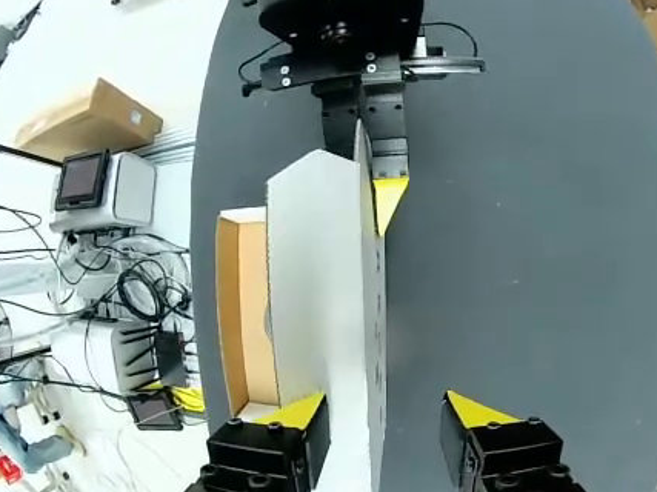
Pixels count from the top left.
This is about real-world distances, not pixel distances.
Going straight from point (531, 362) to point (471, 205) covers 176 millimetres.
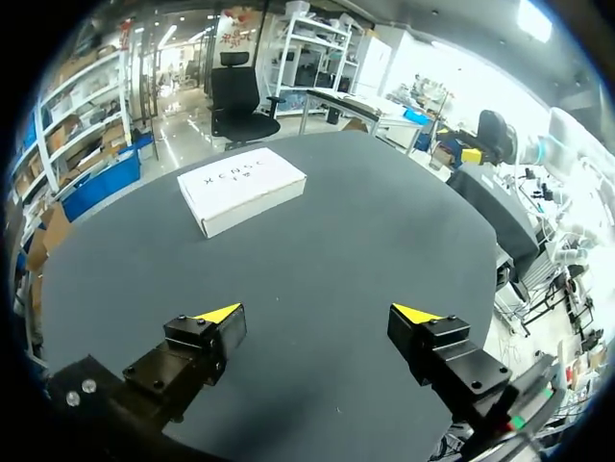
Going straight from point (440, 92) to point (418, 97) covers 557 millimetres.
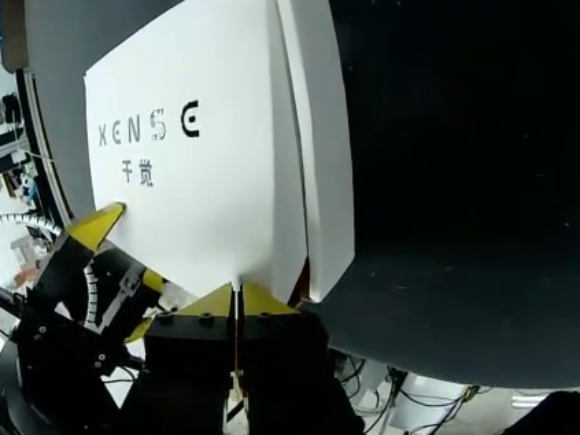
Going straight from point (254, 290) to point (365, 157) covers 75 millimetres.
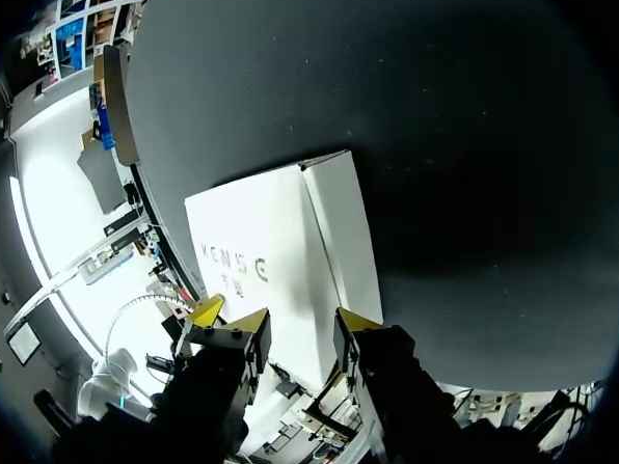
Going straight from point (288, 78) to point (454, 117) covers 101 millimetres.
